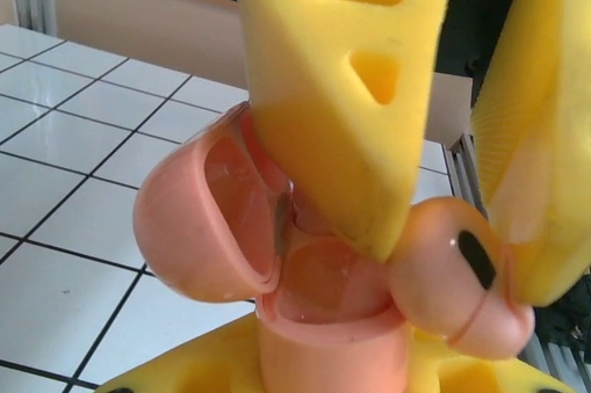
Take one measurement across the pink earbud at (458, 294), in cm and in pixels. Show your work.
Real size ≈ 2.0 cm
Opposite edges: (414, 207), (490, 358)
Apparent size = √((490 − 414)² + (358 − 207)²) = 169 px
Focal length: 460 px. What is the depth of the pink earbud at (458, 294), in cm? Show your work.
Depth = focal length × real size / apparent size = 460 × 2.0 / 169 = 5.4 cm
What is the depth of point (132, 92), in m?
0.619
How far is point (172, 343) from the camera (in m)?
0.329
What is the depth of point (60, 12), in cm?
74.5
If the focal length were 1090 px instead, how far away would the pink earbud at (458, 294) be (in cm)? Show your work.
Depth = focal length × real size / apparent size = 1090 × 2.0 / 169 = 12.9 cm
